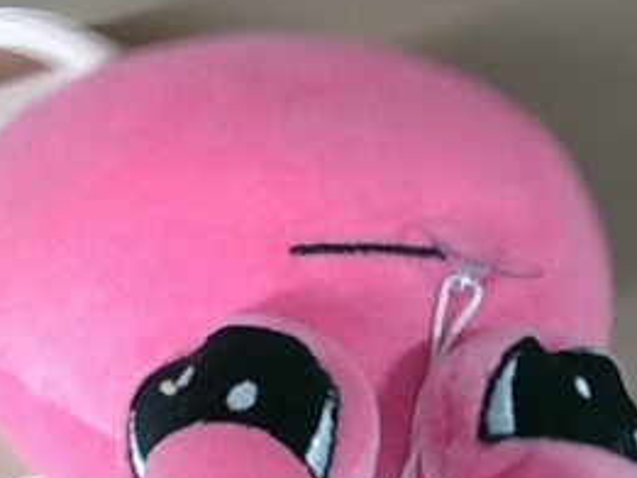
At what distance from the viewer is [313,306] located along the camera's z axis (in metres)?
0.212

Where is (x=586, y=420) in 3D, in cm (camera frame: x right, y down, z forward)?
(4.6, 3.1, 16.4)

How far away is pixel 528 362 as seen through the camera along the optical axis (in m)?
0.179

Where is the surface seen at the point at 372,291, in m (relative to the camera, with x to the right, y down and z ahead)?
(0.012, 0.012, 0.217)

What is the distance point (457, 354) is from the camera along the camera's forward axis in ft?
0.641

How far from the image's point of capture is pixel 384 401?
18.7 centimetres

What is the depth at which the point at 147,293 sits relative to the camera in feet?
0.710

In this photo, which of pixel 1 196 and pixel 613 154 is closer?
pixel 1 196

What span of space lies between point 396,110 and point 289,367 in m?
0.121

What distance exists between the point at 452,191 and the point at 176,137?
71mm

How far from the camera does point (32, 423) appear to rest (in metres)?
0.230

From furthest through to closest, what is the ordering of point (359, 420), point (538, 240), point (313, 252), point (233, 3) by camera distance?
point (233, 3), point (538, 240), point (313, 252), point (359, 420)

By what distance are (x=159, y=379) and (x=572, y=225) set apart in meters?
0.142

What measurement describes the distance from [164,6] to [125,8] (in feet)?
0.069

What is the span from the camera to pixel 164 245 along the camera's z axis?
21.9 cm

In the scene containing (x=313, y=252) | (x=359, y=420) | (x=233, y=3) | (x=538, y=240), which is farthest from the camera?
(x=233, y=3)

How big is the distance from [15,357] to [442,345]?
102 mm

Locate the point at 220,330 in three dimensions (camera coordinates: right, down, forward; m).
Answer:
(-0.017, 0.016, 0.163)

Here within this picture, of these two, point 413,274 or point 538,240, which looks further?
point 538,240

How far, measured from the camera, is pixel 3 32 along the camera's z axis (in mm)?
366

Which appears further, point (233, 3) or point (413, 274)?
point (233, 3)

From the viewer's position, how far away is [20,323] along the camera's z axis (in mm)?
228

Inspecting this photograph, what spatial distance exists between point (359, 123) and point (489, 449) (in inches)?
4.37
